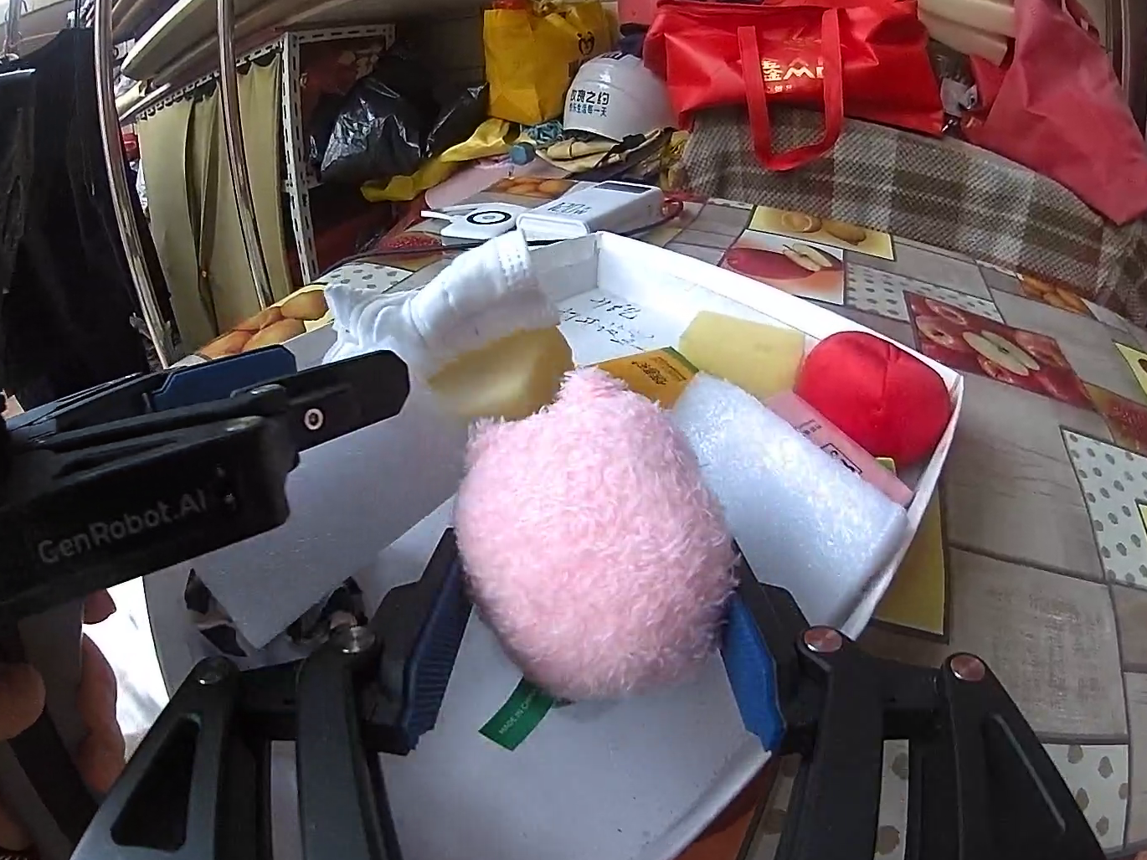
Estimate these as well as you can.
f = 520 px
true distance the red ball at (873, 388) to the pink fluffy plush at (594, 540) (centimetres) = 14
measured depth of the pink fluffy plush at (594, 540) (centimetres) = 9
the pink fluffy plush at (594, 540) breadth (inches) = 2
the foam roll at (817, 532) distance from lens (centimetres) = 13
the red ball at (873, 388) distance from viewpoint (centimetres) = 18
